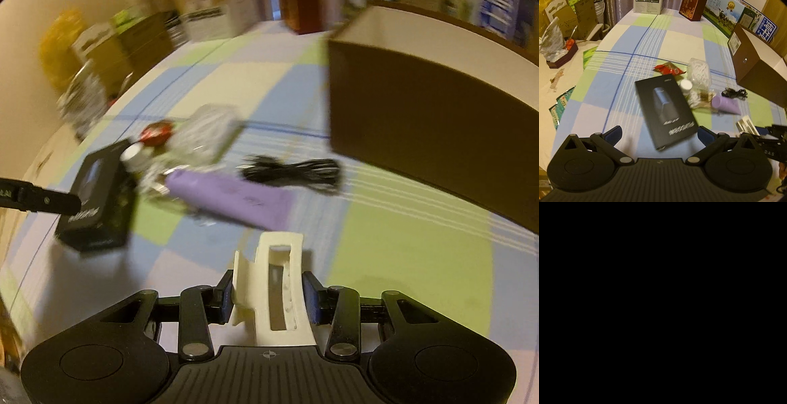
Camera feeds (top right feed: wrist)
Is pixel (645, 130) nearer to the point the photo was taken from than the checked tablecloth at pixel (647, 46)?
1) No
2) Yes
2

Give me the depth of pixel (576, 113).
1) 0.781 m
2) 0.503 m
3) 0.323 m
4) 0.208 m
4

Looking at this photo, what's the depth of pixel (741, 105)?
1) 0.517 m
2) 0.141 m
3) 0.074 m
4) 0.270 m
4

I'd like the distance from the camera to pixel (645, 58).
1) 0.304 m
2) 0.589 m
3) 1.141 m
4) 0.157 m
1

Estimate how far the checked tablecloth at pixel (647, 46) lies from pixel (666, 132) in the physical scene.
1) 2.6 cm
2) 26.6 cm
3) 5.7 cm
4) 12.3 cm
2

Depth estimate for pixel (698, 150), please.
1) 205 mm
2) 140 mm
1

